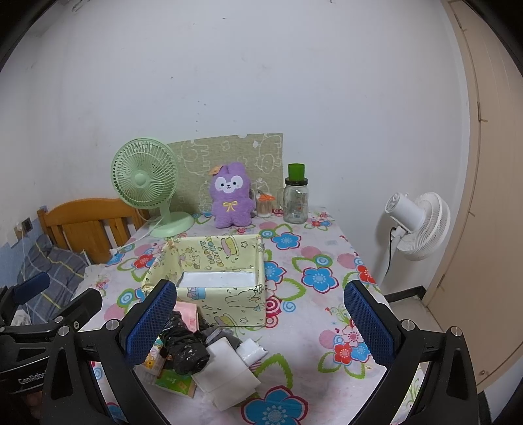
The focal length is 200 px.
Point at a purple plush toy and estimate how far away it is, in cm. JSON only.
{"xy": [233, 205], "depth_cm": 61.7}
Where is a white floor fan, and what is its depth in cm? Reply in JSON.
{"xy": [424, 219], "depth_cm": 56.4}
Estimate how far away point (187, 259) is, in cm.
41.2
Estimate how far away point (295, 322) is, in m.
0.312
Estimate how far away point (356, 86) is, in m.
0.551
